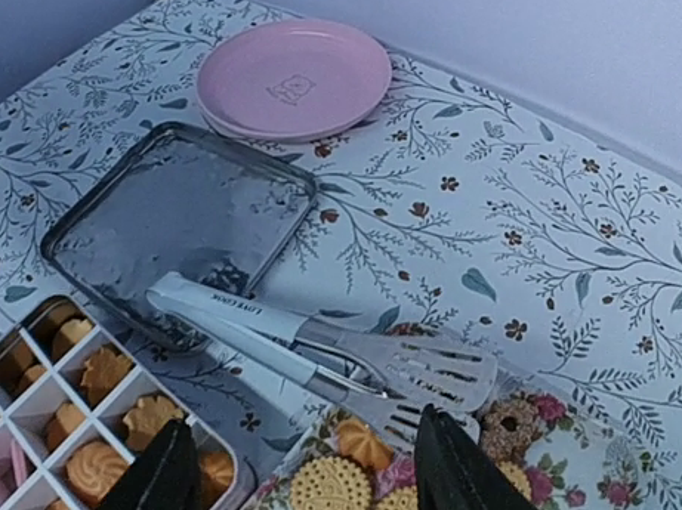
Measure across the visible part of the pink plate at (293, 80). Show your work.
Physical size ≈ 19.5 cm
Edge pixels: (198, 80), (389, 80)
Size in pixels = 389 − 198 = 191 px
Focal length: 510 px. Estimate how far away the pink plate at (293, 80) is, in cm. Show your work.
Depth = focal length × physical size / size in pixels = 510 × 19.5 / 191 = 52.1 cm
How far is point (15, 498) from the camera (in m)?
0.219
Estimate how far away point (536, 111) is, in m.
0.479
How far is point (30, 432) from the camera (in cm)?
26.9
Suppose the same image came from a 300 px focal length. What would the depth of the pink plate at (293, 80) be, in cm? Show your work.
Depth = focal length × physical size / size in pixels = 300 × 19.5 / 191 = 30.6 cm
